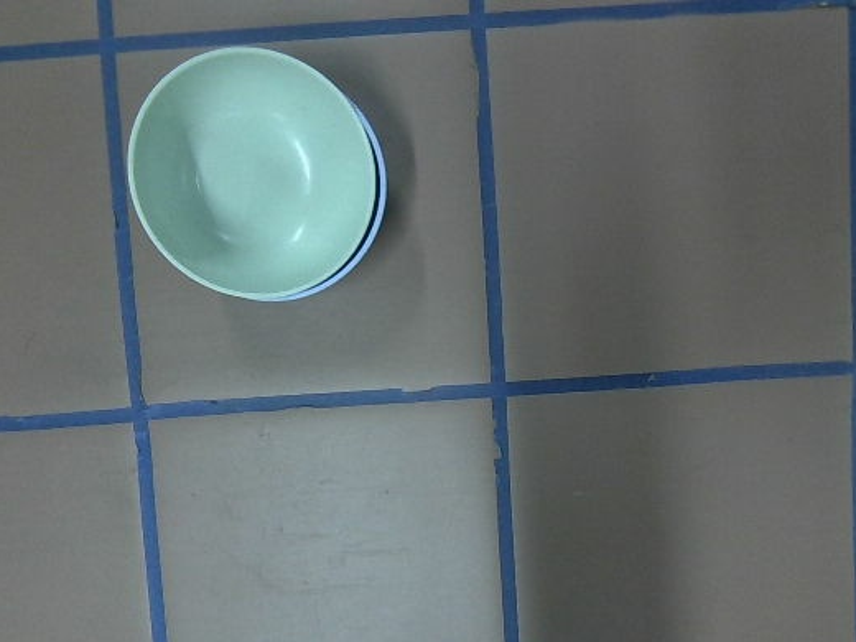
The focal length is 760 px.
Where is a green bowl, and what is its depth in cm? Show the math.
Position in the image: (249, 152)
Opposite edges: (144, 226), (357, 119)
Apparent size = √((357 - 144)² + (226 - 119)²) = 238 px
Actual size ≈ 13.7 cm
Depth = focal length × actual size / apparent size = 760 × 13.7 / 238 = 43.7 cm
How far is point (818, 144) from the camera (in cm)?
50.0
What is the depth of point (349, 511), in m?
0.52
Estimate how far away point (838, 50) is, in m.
0.49
